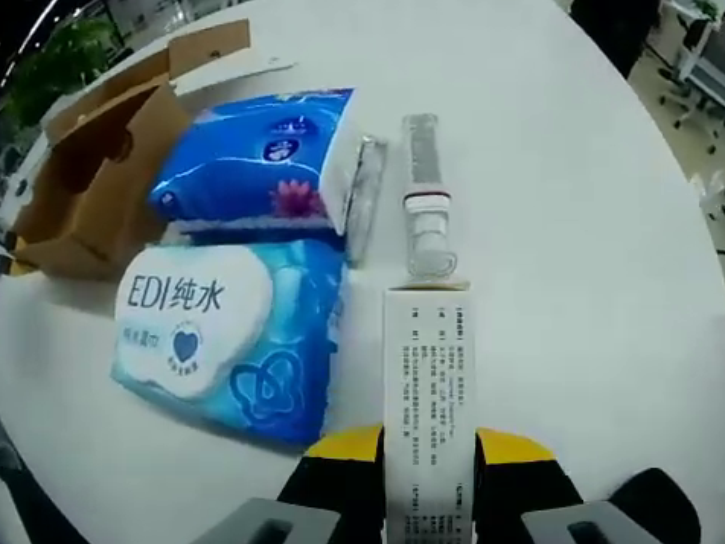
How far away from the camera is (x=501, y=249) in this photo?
0.620 feet

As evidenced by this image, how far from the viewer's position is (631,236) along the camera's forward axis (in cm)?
17.6

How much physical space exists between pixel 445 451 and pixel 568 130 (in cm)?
29.0

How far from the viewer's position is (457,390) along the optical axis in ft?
0.292

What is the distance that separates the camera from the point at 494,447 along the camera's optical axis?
8.2 centimetres

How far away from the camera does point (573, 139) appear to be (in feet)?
0.742

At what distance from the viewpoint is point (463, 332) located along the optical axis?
9.3 centimetres

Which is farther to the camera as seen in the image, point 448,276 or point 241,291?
point 448,276

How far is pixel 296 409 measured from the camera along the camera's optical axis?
124 millimetres

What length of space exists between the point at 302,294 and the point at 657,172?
0.326 m

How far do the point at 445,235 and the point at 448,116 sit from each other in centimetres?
14.7

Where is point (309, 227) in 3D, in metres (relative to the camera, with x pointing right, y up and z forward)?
(-0.032, 0.026, 0.190)

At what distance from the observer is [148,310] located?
5.50 inches

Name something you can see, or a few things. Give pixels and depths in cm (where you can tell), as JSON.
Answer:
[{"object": "blue tissue pack", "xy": [256, 166], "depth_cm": 16.7}, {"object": "clear tube", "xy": [425, 203]}, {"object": "light blue wipes pack", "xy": [220, 332], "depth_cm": 12.7}, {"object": "shoe box", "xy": [98, 174]}, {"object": "long white carton", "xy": [425, 418], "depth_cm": 8.9}]

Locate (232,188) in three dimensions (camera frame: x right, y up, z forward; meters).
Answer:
(-0.078, 0.049, 0.174)

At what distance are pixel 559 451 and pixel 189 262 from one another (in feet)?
0.713

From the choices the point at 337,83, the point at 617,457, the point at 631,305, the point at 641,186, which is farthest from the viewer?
the point at 337,83

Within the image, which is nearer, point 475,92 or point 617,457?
point 617,457
